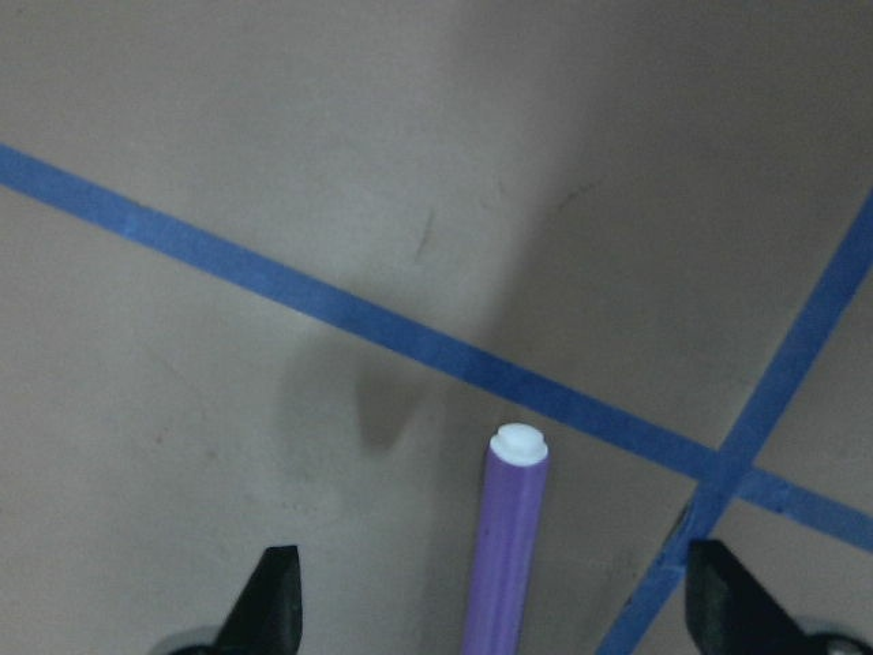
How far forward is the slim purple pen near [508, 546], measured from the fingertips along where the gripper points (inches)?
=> 0.5 in
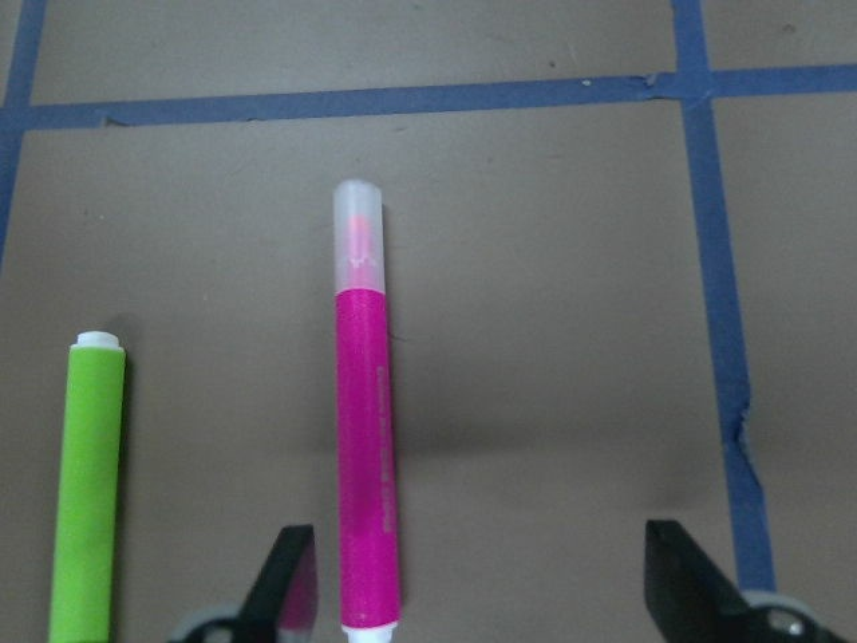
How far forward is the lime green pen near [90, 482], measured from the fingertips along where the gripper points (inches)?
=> 0.9 in
